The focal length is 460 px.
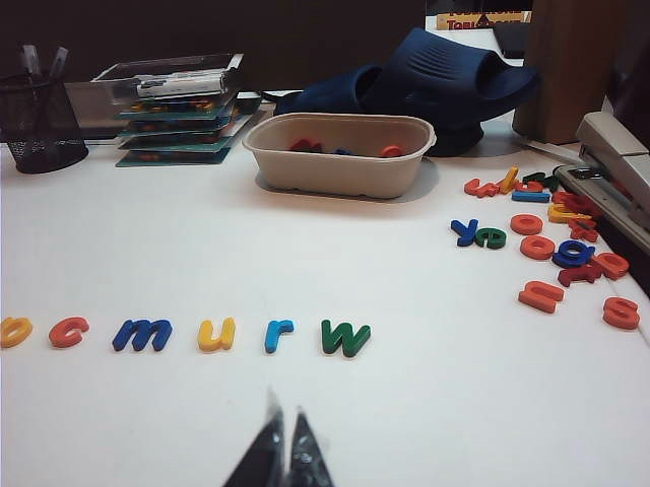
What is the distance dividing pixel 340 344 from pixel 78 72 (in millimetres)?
652

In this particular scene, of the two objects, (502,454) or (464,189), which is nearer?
(502,454)

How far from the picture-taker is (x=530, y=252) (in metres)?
0.35

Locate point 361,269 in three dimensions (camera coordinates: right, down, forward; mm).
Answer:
(23, 21, 356)

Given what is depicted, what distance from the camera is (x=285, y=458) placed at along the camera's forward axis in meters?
0.23

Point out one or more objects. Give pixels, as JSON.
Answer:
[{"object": "beige tub", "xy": [341, 153]}]

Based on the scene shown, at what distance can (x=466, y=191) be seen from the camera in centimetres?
44.5

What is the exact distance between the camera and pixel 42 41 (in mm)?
681

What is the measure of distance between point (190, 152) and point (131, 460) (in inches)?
15.87

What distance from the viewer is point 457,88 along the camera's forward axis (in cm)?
47.1

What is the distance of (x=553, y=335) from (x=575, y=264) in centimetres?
7.5

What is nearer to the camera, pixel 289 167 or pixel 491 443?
pixel 491 443

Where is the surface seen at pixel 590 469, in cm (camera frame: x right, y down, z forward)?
(12.2, 10.6, 21.6)

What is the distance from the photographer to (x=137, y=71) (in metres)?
0.62

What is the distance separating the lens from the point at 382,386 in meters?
0.26

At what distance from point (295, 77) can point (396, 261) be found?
0.43 metres

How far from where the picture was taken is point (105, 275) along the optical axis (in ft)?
1.22

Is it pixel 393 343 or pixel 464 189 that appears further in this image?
pixel 464 189
